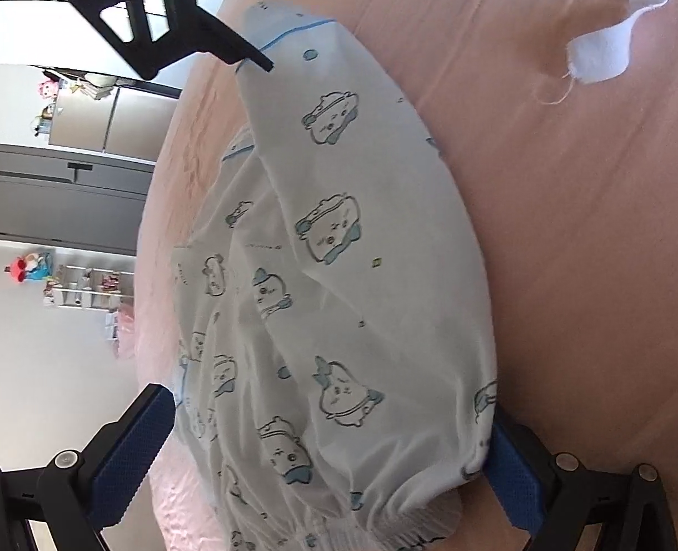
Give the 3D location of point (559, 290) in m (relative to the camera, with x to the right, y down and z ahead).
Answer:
(0.062, 0.003, 0.082)

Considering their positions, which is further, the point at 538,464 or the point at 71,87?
the point at 71,87

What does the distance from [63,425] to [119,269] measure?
127.8 centimetres

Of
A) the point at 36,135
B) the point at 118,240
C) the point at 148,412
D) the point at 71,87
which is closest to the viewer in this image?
the point at 148,412

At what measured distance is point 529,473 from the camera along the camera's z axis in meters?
0.06

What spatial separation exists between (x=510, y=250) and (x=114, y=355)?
8.037 feet

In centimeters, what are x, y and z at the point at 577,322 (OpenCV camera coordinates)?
(6.5, 1.2, 7.7)

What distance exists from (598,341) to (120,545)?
2234 mm

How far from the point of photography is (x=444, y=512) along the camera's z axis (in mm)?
98

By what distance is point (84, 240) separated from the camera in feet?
7.42

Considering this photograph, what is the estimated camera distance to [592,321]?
72mm

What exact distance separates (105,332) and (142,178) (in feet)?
3.96

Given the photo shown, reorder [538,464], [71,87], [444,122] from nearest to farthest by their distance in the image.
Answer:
[538,464] < [444,122] < [71,87]

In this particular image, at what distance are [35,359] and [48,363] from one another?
11.0 cm

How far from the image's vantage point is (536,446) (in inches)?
2.79

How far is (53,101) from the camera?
134.2 centimetres

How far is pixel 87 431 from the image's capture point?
1.50m

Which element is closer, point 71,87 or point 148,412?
point 148,412

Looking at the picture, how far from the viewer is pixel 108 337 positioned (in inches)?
77.20

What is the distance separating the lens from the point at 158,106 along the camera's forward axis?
1.70 meters

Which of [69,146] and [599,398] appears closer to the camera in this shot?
[599,398]

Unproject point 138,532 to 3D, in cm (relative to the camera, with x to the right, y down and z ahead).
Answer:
(-110.1, 145.0, 127.7)

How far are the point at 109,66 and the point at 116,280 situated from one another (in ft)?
5.00
